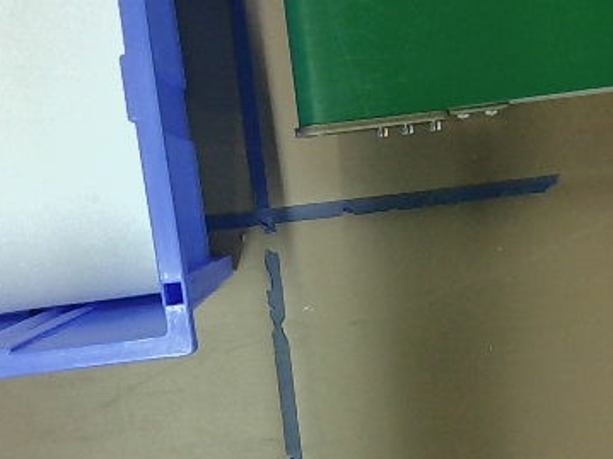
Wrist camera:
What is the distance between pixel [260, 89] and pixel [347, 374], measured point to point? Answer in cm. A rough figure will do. 19
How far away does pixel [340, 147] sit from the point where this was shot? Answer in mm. 492
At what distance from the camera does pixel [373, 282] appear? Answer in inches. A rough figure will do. 19
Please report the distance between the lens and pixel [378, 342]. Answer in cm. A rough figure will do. 50
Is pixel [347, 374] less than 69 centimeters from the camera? yes
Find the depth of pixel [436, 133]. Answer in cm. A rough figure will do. 49
